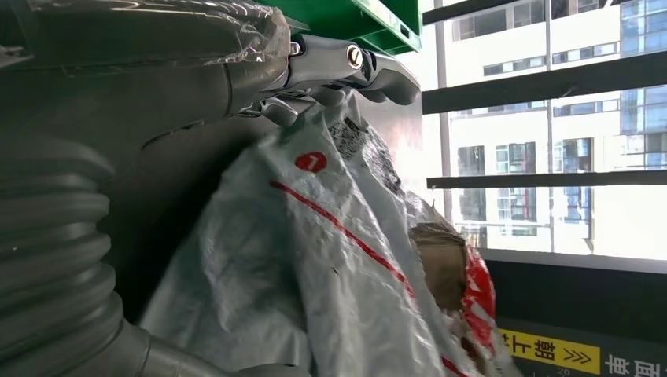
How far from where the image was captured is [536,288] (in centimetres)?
24.8

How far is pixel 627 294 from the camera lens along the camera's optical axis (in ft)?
0.725

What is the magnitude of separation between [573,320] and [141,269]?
0.276 metres

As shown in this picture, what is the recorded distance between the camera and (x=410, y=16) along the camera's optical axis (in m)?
0.302

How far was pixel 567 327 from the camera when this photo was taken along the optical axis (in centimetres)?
23.9

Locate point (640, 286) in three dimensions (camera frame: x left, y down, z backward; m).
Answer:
(-0.199, 0.065, -0.217)

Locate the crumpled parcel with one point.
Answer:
(315, 267)

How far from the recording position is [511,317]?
257mm

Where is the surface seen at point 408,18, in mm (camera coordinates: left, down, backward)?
(-67, -151, -302)

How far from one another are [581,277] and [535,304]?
0.037 metres

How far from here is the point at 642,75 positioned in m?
1.562

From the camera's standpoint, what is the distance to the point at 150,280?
156 millimetres

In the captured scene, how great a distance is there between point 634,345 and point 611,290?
0.118ft

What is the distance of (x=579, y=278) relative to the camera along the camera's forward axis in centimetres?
23.4

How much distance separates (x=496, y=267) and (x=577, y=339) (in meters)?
0.069
